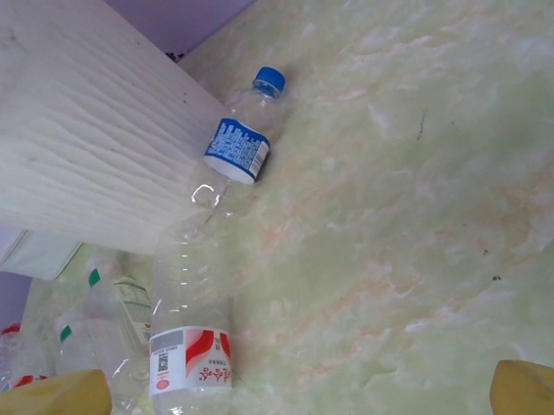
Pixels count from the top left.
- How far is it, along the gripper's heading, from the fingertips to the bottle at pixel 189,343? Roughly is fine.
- around 17 centimeters
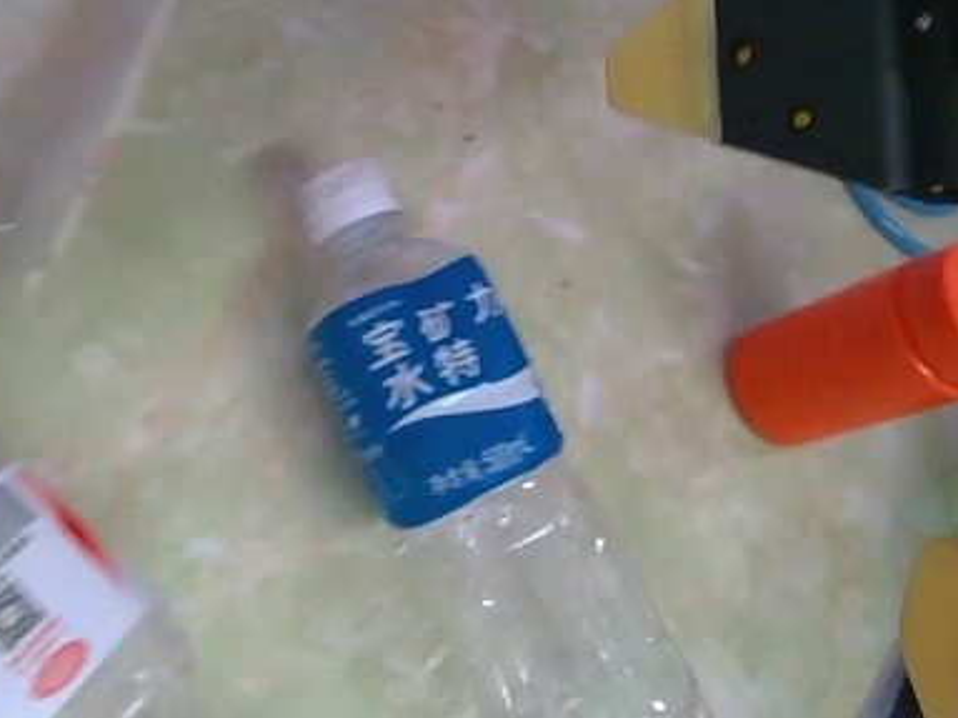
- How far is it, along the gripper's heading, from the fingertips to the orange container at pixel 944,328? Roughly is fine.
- around 20 centimeters
